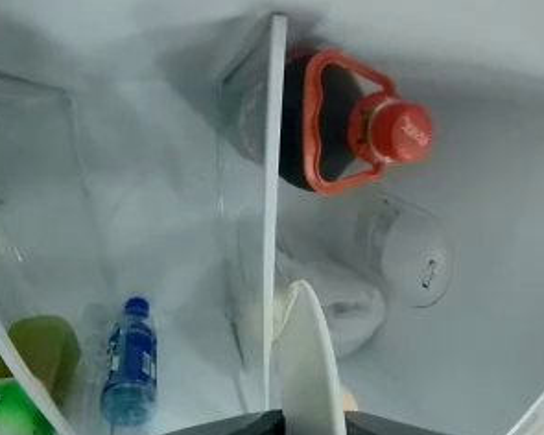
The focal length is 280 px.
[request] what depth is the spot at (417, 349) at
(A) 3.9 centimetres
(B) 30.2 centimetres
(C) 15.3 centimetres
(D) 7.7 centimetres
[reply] (B)
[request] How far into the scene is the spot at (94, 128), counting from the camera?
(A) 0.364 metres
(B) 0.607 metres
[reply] (A)
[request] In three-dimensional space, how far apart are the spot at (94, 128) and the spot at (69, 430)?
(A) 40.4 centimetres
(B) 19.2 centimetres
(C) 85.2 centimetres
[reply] (A)
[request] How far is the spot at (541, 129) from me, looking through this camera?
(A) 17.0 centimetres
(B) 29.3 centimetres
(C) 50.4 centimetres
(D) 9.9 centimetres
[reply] (A)
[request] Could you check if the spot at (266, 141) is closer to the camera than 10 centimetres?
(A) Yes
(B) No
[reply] (B)
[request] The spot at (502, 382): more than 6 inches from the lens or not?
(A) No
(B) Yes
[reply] (B)
